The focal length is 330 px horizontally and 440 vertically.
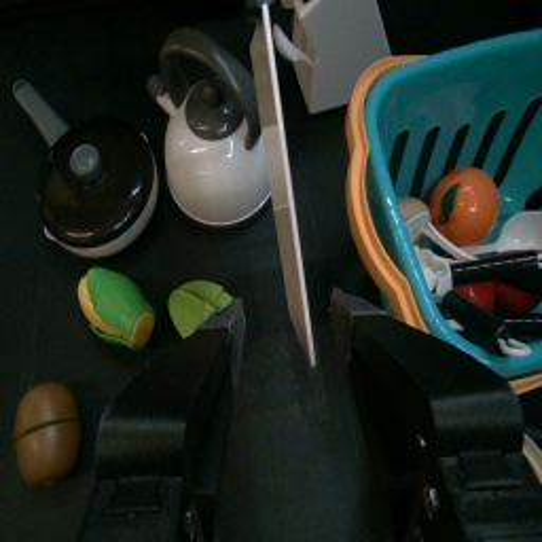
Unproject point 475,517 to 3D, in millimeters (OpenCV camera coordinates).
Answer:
(40, 36, 64)

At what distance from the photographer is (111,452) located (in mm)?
70

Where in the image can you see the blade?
(288,191)

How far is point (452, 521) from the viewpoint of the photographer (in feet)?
0.216

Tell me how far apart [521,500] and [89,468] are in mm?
312

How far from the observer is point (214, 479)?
0.103 meters

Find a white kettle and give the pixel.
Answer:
(212, 138)

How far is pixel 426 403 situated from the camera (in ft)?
0.239

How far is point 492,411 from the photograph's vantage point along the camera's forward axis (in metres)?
0.072

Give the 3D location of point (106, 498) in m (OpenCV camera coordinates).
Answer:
(-0.034, 0.036, 0.069)

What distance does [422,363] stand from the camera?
84mm

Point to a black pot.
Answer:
(85, 191)

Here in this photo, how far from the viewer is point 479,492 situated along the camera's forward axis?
66 millimetres

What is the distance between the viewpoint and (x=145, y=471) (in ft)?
0.231

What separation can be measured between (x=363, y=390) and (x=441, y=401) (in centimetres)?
4.6
